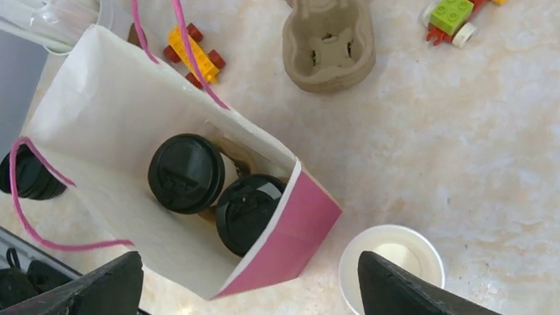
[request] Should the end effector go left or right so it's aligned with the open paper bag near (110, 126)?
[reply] Should be left.
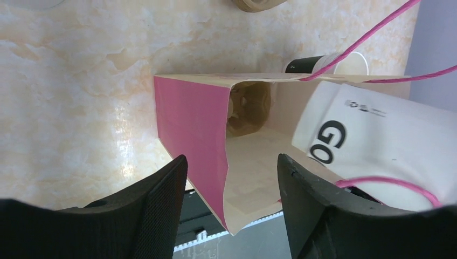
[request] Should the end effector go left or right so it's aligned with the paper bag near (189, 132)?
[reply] Should be left.
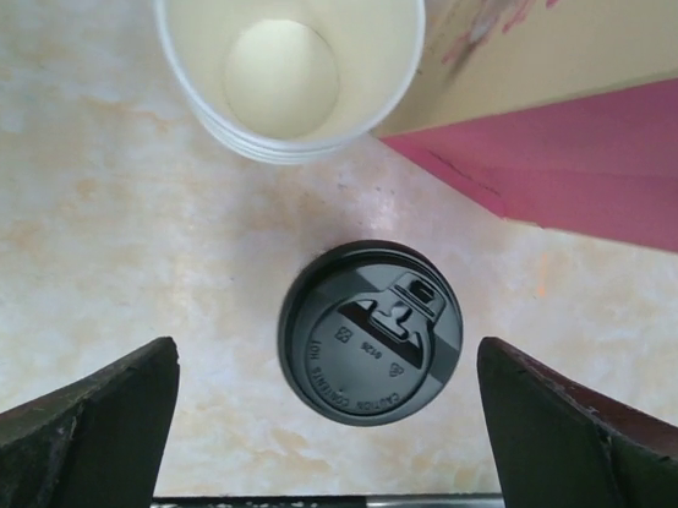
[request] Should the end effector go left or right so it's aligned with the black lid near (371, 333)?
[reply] Should be right.
